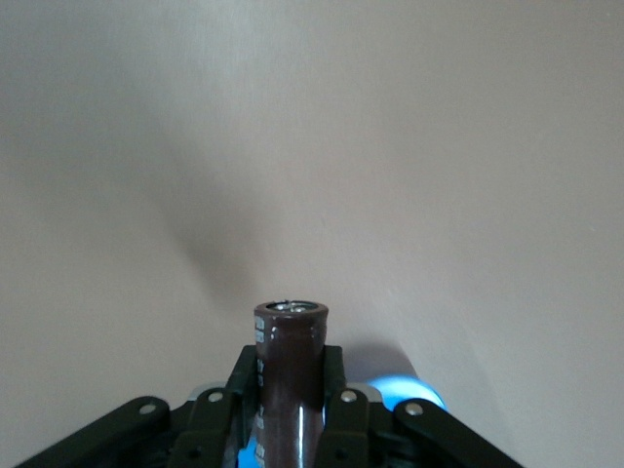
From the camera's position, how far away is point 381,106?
24.4 centimetres

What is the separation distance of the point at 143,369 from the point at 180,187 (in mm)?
122

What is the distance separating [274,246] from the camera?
0.247 metres

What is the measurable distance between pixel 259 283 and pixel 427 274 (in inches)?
4.52

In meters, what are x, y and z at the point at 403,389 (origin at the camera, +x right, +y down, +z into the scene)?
(0.054, 0.094, 0.233)

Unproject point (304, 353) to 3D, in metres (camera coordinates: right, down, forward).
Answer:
(-0.004, 0.042, 0.138)

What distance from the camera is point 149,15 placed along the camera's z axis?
8.80 inches

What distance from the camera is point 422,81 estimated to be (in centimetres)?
24.5

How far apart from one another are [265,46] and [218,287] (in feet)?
0.507

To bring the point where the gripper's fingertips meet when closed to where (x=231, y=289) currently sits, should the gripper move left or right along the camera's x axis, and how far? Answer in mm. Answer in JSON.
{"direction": "left", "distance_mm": 44}

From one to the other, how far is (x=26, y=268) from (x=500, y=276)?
0.313 metres

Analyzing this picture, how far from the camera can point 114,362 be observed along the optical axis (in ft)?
0.804

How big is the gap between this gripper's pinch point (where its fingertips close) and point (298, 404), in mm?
26

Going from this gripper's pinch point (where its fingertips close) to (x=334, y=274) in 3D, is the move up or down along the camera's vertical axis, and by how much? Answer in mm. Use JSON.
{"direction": "up", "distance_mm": 38}

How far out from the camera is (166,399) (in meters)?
0.252

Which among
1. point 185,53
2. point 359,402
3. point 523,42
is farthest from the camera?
point 523,42

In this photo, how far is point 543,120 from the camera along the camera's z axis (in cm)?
25.8

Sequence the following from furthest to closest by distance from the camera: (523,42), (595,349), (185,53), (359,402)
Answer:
(595,349), (523,42), (185,53), (359,402)

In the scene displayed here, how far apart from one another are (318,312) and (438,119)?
17.2cm

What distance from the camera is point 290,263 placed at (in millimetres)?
250

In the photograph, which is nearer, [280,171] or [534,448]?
[280,171]

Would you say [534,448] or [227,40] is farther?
[534,448]

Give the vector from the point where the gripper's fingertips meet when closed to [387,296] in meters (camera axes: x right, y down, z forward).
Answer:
(0.060, -0.022, 0.096)

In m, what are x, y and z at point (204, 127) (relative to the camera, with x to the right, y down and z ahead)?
(-0.069, -0.069, 0.234)

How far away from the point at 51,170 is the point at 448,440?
9.94 inches

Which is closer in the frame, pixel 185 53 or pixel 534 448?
pixel 185 53

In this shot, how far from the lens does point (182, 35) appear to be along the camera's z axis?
227 millimetres
